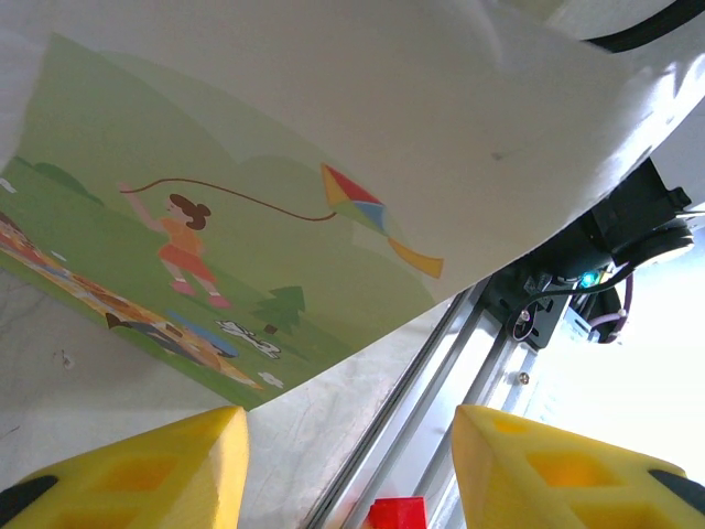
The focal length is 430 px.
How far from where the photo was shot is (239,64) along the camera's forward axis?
0.224ft

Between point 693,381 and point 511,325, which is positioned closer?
point 511,325

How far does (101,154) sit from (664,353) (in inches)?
20.75

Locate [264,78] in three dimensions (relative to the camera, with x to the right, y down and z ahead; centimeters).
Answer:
(-1.3, -3.0, 6.9)

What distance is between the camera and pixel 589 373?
0.389 metres

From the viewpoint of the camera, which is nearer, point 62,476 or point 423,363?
point 62,476

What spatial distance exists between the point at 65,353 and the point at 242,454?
0.665 feet

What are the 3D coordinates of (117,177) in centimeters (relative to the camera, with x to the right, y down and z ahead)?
(-5.8, -2.2, 10.9)

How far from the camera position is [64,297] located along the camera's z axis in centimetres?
24.5

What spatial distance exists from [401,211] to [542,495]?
0.050 metres

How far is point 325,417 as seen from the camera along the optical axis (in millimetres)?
282

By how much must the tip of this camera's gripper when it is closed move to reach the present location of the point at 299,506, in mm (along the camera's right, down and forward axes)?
(-29, 108, 163)

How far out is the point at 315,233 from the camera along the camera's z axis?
9.5 cm

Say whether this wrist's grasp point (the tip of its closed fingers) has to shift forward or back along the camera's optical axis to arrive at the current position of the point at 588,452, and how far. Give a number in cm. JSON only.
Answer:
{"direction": "back", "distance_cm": 2.4}

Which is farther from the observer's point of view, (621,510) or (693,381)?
(693,381)

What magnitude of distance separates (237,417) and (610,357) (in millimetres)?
427

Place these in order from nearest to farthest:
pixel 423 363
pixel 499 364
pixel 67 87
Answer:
pixel 67 87
pixel 423 363
pixel 499 364

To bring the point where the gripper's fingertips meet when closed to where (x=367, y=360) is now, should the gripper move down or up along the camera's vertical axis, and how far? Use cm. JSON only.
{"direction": "down", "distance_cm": 3.2}

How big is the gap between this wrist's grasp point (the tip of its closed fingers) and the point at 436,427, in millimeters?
240

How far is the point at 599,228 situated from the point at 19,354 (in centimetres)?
39.3

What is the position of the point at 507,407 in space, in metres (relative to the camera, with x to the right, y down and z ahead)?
(0.127, 0.111, 0.338)

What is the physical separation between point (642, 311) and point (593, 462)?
0.473 m

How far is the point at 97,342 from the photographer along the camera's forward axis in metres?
0.248

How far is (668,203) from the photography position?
0.282 metres

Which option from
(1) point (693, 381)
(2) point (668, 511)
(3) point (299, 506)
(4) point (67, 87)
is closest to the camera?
(2) point (668, 511)

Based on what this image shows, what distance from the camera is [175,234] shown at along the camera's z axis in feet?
0.395

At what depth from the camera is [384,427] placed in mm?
295
